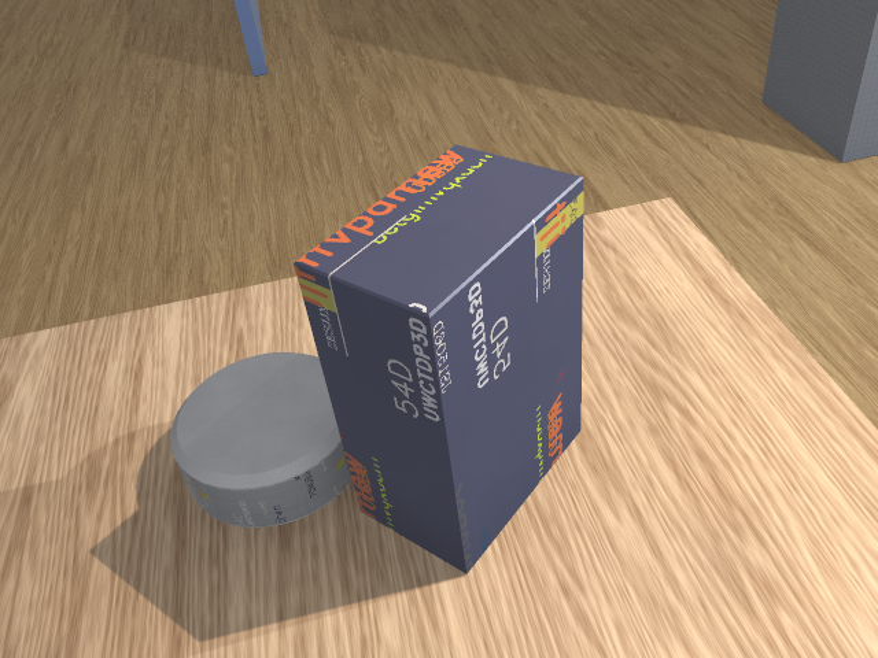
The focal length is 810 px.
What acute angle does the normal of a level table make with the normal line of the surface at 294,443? roughly 0°
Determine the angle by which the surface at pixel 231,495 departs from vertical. roughly 1°
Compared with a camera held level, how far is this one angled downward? roughly 40°
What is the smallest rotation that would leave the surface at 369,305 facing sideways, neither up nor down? roughly 0°
